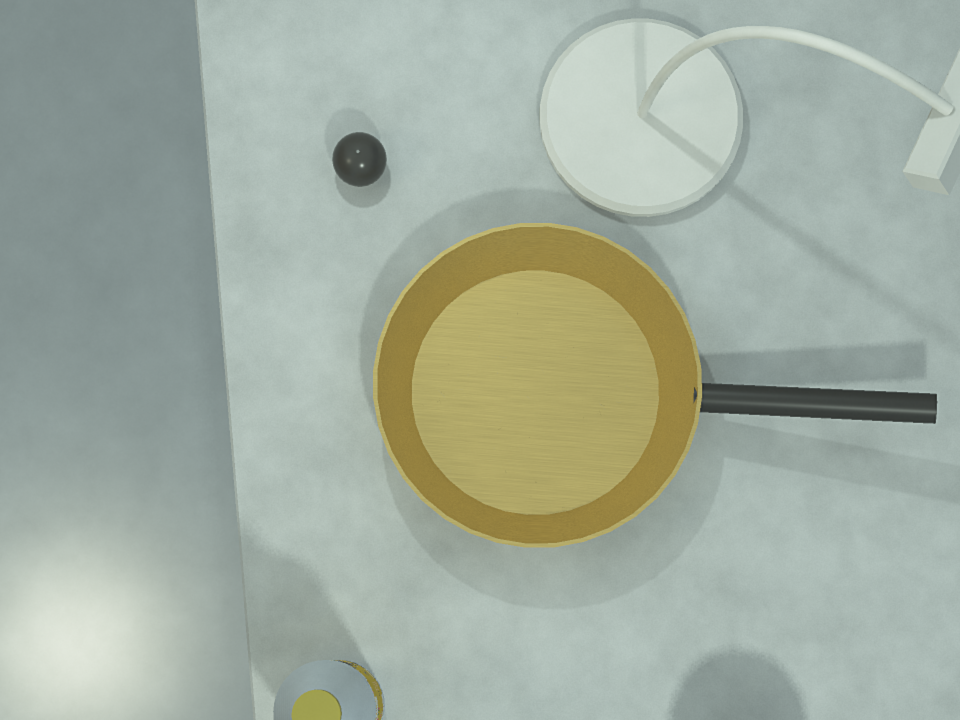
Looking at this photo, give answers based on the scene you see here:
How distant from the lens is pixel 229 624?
2136 millimetres

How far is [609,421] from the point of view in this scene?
129.9 cm

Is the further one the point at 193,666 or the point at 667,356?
the point at 193,666

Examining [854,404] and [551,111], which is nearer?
[854,404]

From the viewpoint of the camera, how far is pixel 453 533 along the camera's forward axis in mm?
1288

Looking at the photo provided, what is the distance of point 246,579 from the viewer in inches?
50.43

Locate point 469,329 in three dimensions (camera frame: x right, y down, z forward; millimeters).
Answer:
(-8, -23, 1310)

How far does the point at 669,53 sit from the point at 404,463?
0.38 metres

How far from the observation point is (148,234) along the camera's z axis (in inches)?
87.36

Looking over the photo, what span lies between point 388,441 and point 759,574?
0.959 ft

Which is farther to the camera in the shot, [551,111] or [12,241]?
[12,241]

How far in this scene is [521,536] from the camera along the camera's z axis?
1.25 metres

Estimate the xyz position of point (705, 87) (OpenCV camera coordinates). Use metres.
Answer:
(0.173, -0.209, 1.330)

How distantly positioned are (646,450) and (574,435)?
0.06m

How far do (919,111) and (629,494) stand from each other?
380 mm

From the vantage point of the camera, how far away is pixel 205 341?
2.20 metres

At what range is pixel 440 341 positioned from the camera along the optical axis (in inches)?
51.52

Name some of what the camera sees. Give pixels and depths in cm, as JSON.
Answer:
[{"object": "pan", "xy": [559, 386], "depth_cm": 130.4}]
